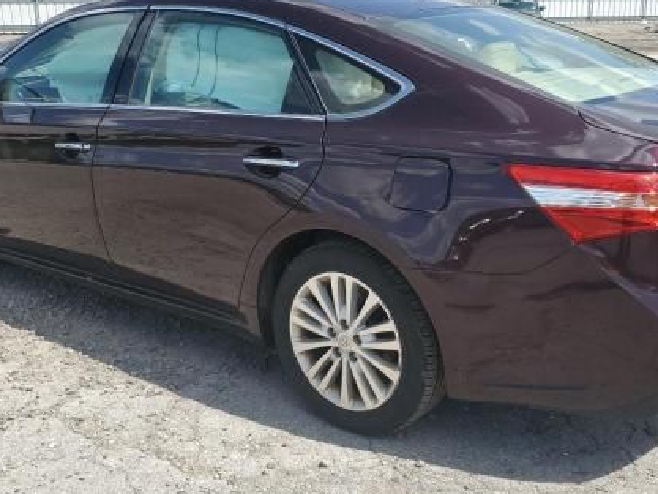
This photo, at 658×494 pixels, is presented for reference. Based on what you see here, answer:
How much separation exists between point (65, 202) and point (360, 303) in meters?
1.75

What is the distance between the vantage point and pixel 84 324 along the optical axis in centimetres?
455

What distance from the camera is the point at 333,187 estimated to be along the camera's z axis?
3.16 m

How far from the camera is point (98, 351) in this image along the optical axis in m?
4.23

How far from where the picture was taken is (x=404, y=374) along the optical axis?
315 centimetres

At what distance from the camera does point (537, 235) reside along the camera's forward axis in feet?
9.01

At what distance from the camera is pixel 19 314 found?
4683mm

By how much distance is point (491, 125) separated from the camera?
2877 millimetres

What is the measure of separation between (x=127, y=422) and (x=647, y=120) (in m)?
2.24

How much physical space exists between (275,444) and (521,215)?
1.30 metres

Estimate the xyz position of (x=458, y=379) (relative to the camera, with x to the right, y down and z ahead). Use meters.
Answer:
(0.44, 0.45, 3.06)

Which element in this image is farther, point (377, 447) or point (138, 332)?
point (138, 332)

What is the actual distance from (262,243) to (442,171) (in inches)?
33.6

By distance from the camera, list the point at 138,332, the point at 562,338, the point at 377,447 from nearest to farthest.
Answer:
the point at 562,338
the point at 377,447
the point at 138,332

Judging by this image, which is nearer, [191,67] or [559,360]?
[559,360]

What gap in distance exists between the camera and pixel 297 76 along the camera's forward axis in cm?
342

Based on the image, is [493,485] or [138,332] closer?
[493,485]

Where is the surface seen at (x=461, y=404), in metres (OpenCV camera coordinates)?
(0.54, 0.64, 3.63)

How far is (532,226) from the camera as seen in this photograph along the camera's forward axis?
2.75 m

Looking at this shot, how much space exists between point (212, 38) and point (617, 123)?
1.78 m

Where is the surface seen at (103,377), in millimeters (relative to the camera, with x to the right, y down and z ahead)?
(-983, 571, 3953)

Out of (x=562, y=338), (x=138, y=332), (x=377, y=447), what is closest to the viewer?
(x=562, y=338)

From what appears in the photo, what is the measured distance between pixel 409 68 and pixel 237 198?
0.85 m
